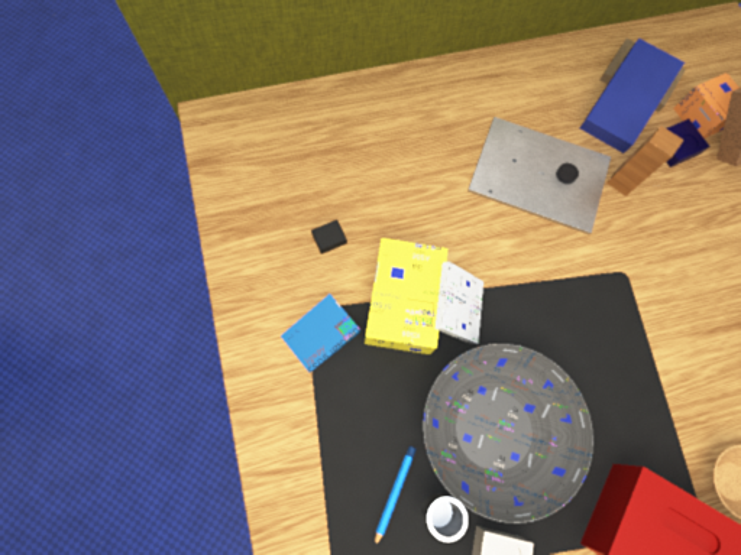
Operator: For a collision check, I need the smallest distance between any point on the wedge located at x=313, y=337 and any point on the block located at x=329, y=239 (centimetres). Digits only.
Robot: 6.5
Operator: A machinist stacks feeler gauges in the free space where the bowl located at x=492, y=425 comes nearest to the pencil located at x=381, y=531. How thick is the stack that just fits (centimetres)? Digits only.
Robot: 3.5
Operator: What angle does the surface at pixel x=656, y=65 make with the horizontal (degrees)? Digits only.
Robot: 10
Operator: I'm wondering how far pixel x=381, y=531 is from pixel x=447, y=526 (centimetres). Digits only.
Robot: 8.1
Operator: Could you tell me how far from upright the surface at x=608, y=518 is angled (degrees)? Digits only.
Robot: 0
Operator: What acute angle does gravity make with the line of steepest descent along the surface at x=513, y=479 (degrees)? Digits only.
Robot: 47
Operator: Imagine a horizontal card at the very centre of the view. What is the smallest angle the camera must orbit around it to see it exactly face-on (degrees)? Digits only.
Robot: 18
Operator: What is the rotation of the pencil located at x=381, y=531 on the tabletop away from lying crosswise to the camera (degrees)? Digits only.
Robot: 67
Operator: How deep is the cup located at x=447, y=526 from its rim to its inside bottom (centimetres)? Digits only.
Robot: 5.9
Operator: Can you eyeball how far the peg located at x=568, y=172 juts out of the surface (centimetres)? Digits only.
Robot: 0.9
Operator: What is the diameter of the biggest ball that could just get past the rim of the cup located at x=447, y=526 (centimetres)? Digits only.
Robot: 3.7
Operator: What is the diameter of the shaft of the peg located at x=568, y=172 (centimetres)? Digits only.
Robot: 3.2
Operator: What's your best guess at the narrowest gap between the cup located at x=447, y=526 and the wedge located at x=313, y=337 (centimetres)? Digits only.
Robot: 21.5
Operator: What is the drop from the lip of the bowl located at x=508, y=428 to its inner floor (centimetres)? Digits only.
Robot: 6.1
